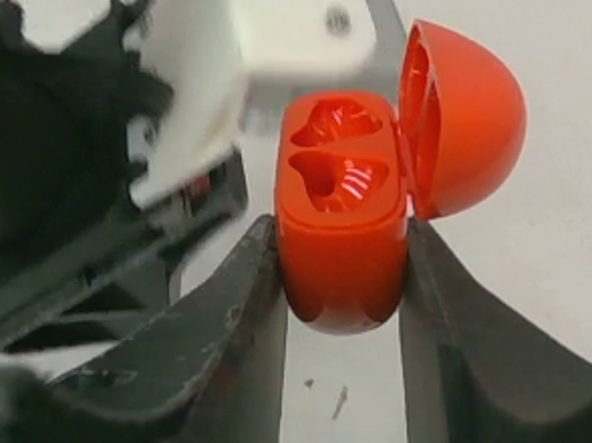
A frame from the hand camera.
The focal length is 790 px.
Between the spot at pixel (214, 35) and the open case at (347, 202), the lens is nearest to the open case at (347, 202).
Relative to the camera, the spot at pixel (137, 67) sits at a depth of 8 inches.
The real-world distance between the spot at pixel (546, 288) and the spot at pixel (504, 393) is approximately 12 inches.
